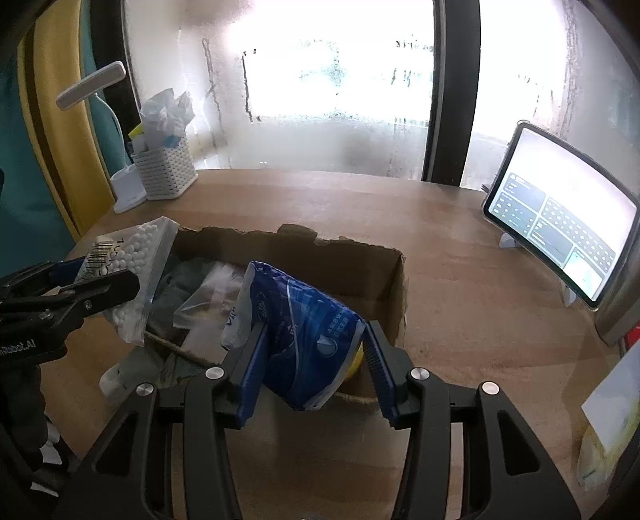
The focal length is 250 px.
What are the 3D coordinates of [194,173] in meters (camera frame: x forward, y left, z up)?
(0.471, 0.267, 0.195)

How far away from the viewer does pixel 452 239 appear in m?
0.307

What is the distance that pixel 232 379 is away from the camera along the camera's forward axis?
0.077m

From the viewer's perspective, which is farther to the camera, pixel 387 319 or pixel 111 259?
pixel 387 319

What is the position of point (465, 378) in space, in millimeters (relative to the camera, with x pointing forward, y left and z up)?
(179, -138, -107)

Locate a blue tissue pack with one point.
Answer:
(304, 332)

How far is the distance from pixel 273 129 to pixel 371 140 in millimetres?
211

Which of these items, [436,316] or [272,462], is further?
[436,316]

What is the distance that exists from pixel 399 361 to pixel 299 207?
0.323m

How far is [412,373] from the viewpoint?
0.076 metres

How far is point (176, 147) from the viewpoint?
0.381m

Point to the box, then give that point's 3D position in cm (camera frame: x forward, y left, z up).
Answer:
[383,280], at (22.3, -6.3, -1.7)

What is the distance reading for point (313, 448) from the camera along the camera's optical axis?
0.506 ft

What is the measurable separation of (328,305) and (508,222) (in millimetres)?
333

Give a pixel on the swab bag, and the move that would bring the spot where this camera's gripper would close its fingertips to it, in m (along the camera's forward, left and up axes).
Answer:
(149, 284), offset (0.002, 0.107, 0.022)

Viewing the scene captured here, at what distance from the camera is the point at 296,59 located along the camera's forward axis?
355 millimetres

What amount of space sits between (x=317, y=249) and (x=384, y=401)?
6.10 inches

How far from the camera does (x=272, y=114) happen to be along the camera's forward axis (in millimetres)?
454

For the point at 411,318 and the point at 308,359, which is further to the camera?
the point at 411,318

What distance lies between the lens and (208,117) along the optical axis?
18.69 inches
